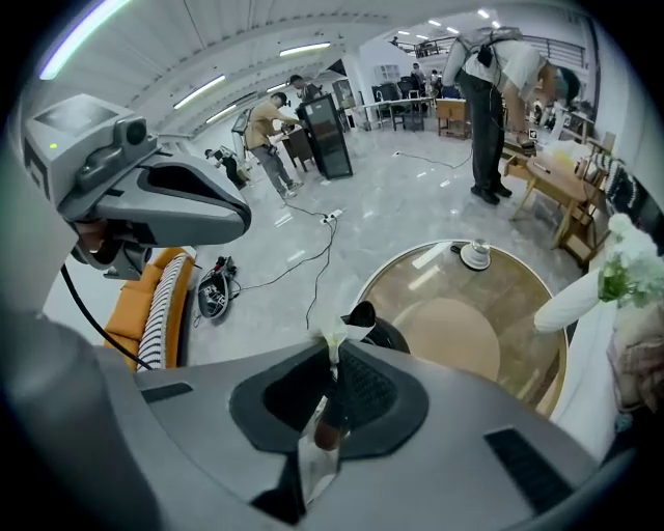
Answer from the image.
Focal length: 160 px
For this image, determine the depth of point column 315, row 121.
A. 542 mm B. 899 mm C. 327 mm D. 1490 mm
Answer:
D.
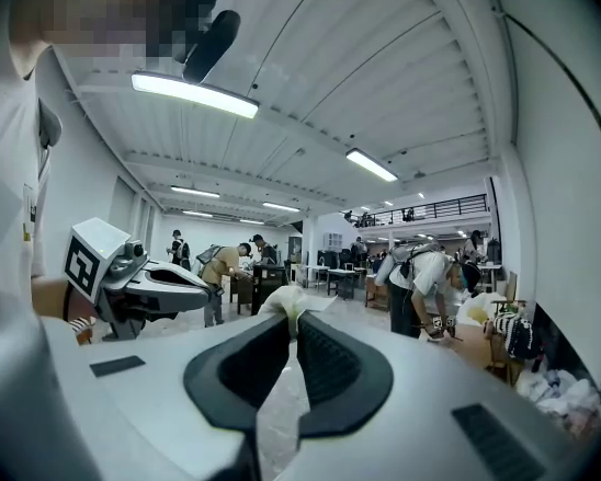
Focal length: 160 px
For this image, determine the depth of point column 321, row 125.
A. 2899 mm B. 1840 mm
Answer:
B.
